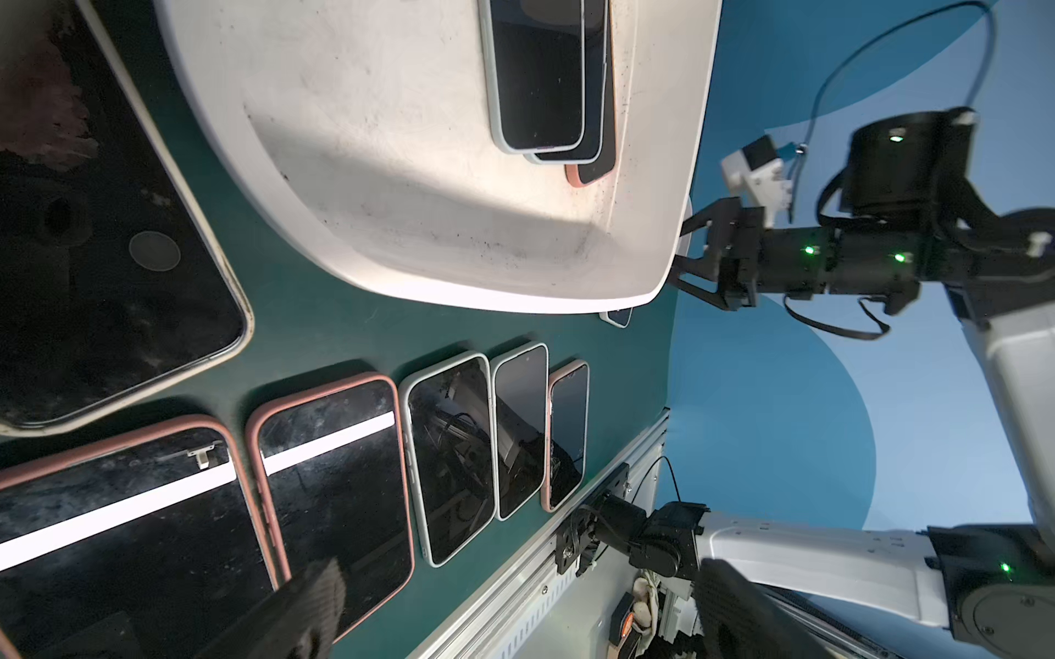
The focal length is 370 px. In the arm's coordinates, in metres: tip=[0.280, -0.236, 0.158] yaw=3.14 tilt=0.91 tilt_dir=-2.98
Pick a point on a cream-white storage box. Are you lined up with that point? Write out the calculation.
Cream-white storage box: pixel (399, 171)
Going straight down, the gripper lands at: (294, 408)
Gap right in the image ≈ 0.073 m
Gap up in the image ≈ 0.102 m
Image right, in the arm's axes = (cos(yaw), sin(yaw)) = (cos(3.14), sin(3.14)) = (-1.000, 0.002)
Image up, in the arm's axes = (-sin(yaw), cos(yaw)) = (-0.002, -1.000)
Move = gap right × image right + gap up × image up = 0.073 × (-1.000, 0.002) + 0.102 × (-0.002, -1.000) = (-0.073, -0.102) m
Goal = tip + move = (0.280, -0.236) + (-0.073, -0.102) = (0.207, -0.338) m
Length of the move = √((-0.073)² + (-0.102)²) = 0.125 m
Lined up (within 0.02 m)? 0.125 ≥ 0.02, so no
